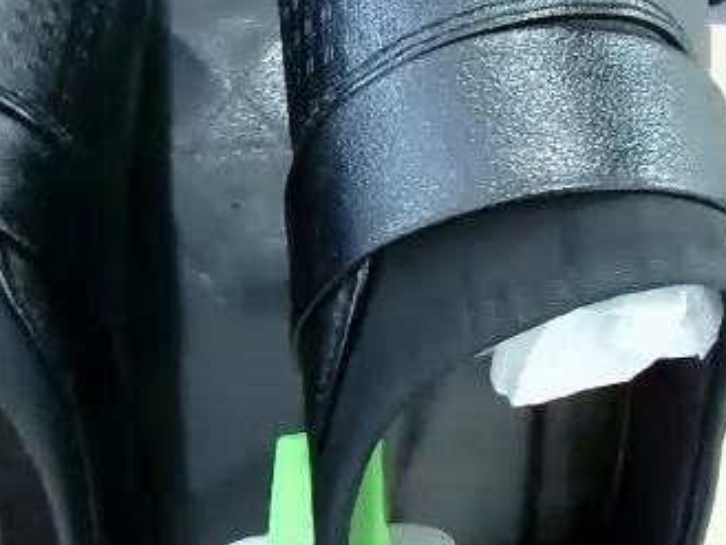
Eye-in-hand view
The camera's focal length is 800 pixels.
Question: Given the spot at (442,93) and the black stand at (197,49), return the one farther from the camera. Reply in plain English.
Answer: That's the black stand at (197,49).

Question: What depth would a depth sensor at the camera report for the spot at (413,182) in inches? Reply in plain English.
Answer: Around 3.6 inches.

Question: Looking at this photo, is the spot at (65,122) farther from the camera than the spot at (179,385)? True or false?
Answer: False.

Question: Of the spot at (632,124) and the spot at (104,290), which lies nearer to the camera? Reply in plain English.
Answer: That's the spot at (632,124).

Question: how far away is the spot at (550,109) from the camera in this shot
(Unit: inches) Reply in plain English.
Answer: The camera is 3.5 inches from the spot at (550,109).

